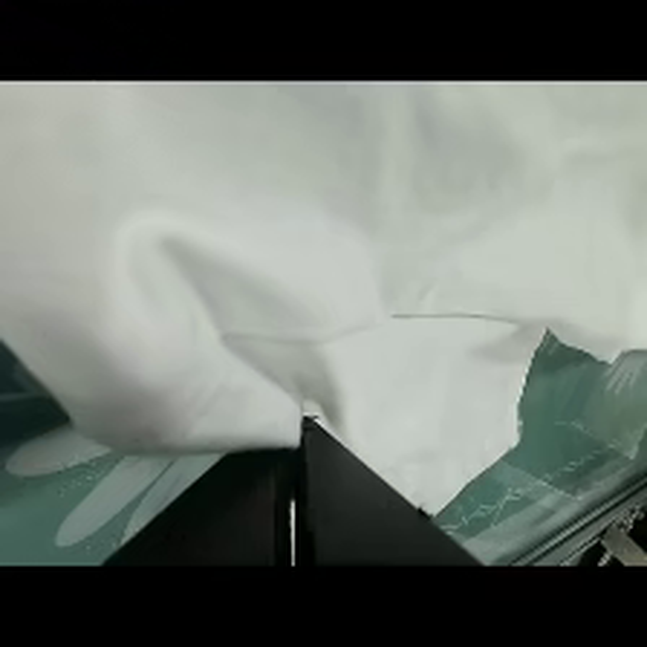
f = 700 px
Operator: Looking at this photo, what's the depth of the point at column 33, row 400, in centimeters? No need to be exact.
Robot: 14 cm
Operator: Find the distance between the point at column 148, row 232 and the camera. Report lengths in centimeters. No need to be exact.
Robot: 14 cm
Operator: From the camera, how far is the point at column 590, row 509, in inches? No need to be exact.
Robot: 20 in
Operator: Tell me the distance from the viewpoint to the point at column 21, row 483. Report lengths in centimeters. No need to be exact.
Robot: 14 cm
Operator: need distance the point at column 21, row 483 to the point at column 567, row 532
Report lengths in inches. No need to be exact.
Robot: 17 in
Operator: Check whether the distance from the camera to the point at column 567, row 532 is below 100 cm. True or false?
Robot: true
